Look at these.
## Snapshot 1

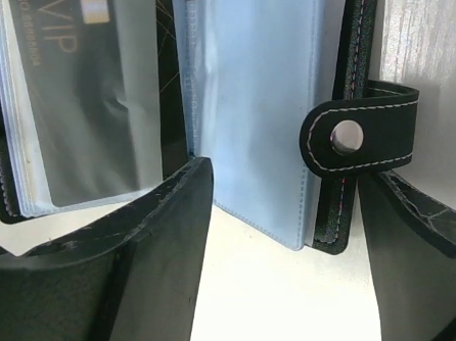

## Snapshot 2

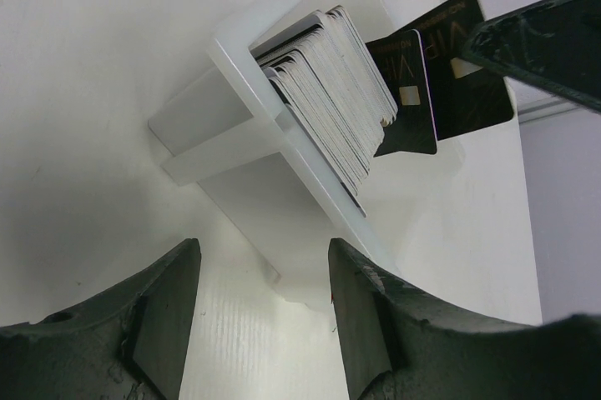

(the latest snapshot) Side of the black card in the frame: right.
